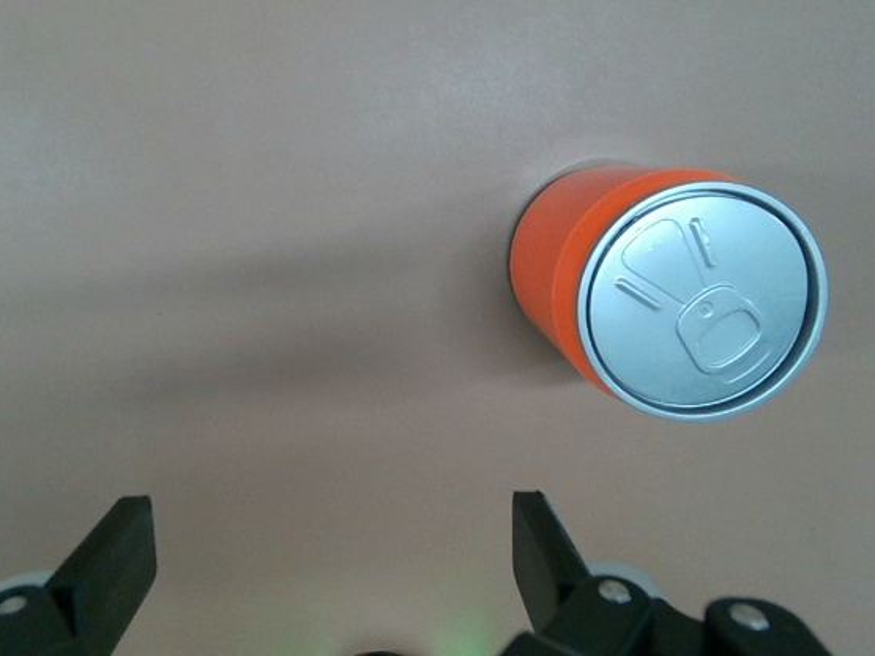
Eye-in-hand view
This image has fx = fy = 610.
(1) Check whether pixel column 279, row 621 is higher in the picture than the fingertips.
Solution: No.
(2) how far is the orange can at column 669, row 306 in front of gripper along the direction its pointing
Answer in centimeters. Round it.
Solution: 25 cm.
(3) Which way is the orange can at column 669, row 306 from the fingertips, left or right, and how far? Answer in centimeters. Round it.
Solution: Right 21 cm.
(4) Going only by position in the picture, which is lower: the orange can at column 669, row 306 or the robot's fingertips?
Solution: The robot's fingertips.
